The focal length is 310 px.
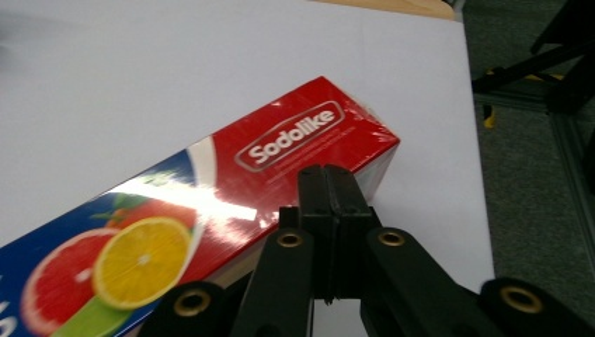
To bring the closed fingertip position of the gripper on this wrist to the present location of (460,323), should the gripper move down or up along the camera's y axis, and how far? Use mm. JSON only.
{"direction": "down", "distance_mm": 18}

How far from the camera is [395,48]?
0.25 m

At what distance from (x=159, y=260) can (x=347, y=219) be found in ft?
0.21

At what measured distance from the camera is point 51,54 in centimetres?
24.5

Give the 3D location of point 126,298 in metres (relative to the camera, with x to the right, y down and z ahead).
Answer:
(-0.052, 0.039, 0.092)

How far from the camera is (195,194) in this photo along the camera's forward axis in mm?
113

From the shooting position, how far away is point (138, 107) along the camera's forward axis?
0.21 meters

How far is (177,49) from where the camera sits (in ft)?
0.82

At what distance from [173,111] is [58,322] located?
0.501 feet

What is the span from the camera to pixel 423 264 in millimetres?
61

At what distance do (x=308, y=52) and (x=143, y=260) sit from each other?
201mm

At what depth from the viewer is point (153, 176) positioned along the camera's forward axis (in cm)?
11.6

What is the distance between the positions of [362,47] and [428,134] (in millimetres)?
95

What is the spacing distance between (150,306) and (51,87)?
8.52 inches

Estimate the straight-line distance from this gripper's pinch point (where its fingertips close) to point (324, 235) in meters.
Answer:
0.04

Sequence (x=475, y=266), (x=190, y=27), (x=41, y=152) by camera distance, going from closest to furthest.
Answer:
(x=475, y=266)
(x=41, y=152)
(x=190, y=27)

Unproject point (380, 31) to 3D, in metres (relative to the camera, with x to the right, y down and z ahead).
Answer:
(0.072, -0.116, 0.259)

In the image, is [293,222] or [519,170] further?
[519,170]

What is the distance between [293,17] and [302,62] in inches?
2.38

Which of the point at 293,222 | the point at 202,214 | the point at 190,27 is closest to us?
the point at 293,222

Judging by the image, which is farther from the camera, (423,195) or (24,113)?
(24,113)

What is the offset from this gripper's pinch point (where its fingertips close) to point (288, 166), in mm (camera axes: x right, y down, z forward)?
(-12, -7, 10)

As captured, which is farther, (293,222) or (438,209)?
(438,209)

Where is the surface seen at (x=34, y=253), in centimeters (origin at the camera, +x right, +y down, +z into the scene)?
(-8.4, 2.7, 9.7)

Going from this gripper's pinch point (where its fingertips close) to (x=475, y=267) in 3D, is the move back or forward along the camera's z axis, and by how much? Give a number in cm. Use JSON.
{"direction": "forward", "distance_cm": 4.5}

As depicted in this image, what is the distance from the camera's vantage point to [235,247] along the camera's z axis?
103mm

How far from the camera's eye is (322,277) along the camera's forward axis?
7.8cm
